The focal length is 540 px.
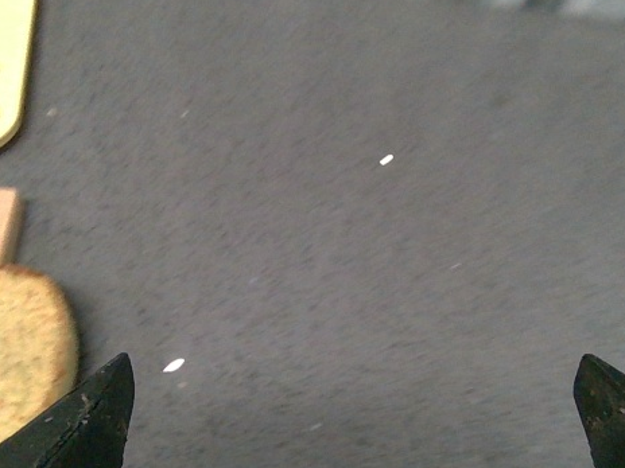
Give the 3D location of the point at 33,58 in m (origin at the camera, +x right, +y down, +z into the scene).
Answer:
(-0.210, -0.132, 0.400)

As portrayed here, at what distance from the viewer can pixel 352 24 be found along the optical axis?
491 millimetres

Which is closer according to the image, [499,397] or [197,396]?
[197,396]

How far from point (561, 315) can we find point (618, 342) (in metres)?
0.039

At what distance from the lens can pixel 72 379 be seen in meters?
0.245

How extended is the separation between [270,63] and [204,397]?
279 millimetres

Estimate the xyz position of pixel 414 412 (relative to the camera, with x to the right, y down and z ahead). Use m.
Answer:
(0.054, 0.096, 0.286)

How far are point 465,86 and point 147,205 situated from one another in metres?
0.286

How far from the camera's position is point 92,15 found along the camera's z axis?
0.442 meters

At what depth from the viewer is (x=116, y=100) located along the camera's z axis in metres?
0.387

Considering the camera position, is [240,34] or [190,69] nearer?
[190,69]

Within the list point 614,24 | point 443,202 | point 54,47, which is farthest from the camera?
point 614,24

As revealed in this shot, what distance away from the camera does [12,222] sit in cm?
30.1

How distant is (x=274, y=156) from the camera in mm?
377

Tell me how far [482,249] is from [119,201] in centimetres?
23.7

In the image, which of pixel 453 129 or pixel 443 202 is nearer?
pixel 443 202

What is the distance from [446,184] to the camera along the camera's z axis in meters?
0.388

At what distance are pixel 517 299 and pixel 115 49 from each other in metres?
0.350

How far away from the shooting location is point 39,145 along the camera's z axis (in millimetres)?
350

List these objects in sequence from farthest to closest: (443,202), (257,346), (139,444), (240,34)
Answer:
(240,34) → (443,202) → (257,346) → (139,444)

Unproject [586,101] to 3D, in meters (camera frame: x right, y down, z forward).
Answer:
(0.241, -0.117, 0.477)

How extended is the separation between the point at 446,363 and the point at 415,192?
126 millimetres

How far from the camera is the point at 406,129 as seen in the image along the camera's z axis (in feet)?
1.365
